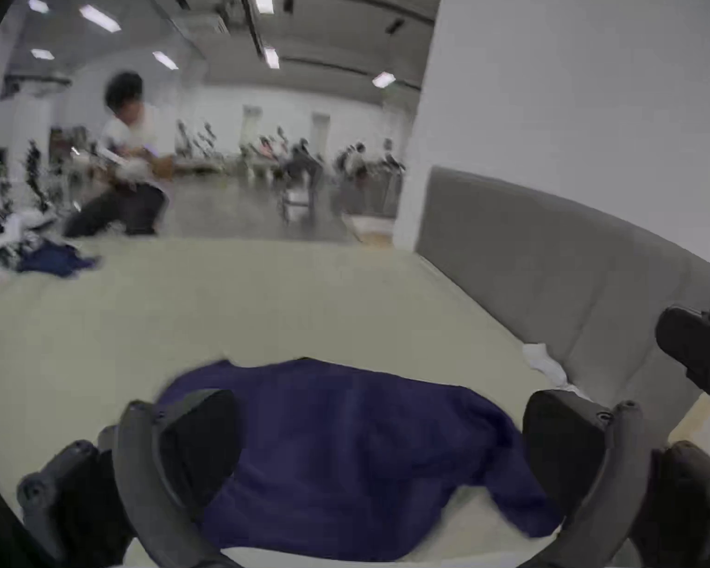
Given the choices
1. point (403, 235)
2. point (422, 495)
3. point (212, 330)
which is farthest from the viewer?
point (403, 235)

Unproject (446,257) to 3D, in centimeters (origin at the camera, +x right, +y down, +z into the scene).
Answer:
(33.0, -9.7, 91.3)

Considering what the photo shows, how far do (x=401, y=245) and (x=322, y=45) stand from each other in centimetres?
760.5

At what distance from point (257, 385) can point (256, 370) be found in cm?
4.2

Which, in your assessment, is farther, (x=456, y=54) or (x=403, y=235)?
(x=403, y=235)

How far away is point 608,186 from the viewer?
0.373m

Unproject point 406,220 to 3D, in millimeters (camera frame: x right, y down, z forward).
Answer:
(289, -361, 1435)

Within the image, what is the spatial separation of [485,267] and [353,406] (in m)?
0.594

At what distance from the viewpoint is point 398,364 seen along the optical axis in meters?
0.491

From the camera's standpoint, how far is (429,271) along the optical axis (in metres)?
0.951

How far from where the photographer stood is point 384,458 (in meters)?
0.266

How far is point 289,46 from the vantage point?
5159mm

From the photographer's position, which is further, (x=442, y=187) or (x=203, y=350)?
(x=442, y=187)

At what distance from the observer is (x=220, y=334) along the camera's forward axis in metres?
0.479

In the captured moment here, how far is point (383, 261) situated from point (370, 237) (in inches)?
76.66

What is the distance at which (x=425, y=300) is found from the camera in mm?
744

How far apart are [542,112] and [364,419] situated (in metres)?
0.890

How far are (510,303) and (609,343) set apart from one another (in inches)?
11.79

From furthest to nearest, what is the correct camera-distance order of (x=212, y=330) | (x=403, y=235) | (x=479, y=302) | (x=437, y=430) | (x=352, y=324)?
(x=403, y=235) > (x=479, y=302) > (x=352, y=324) > (x=212, y=330) > (x=437, y=430)

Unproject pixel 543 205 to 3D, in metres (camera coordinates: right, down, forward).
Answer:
(0.456, -0.190, 0.514)

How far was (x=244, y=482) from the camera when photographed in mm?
226

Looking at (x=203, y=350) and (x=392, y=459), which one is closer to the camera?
(x=392, y=459)

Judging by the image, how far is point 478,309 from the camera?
733 mm
